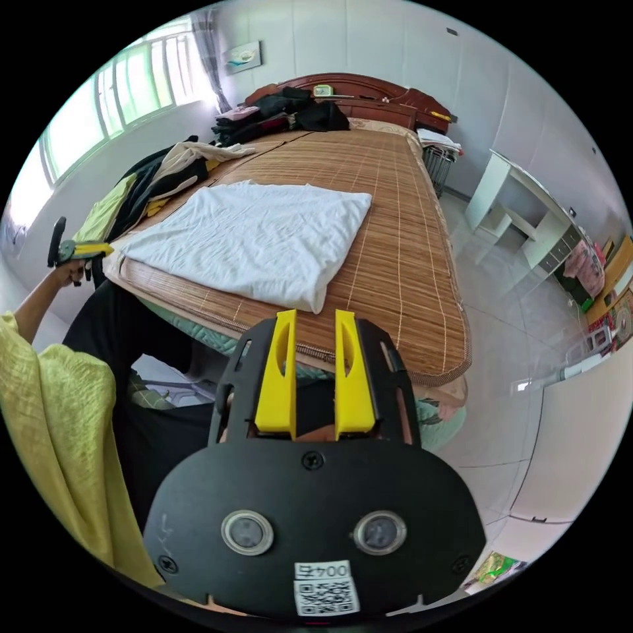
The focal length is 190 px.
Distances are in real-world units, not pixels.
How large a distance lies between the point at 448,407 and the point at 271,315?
27.2cm

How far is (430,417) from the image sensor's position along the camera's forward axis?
0.207 m

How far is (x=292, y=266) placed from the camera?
0.738ft

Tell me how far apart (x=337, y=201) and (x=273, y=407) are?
41.2cm

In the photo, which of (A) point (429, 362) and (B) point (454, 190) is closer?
(A) point (429, 362)

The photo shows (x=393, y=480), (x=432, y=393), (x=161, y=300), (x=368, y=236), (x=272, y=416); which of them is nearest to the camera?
(x=393, y=480)

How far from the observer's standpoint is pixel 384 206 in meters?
0.369

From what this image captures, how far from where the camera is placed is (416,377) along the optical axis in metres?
0.182

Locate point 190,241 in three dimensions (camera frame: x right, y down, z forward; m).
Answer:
(-0.253, -0.160, 0.294)

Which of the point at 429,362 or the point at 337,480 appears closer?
the point at 337,480

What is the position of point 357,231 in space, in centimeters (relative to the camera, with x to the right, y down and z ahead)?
(7.3, -16.8, 31.7)

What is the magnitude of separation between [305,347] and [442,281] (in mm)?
242

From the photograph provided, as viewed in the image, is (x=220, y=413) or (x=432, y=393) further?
(x=432, y=393)

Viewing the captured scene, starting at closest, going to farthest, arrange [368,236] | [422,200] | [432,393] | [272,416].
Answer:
[272,416]
[432,393]
[368,236]
[422,200]

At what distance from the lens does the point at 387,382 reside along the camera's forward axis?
7.3 cm

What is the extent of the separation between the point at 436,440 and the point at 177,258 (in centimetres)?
55.6

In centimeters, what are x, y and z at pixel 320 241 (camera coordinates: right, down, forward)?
(0.3, -12.4, 27.0)

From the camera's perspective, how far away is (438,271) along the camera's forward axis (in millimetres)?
269

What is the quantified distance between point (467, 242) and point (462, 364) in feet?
5.280

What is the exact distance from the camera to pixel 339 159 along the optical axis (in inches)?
21.18

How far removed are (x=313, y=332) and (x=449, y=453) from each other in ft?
2.920

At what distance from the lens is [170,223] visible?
0.346m

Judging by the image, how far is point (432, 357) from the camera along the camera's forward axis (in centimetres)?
18.7
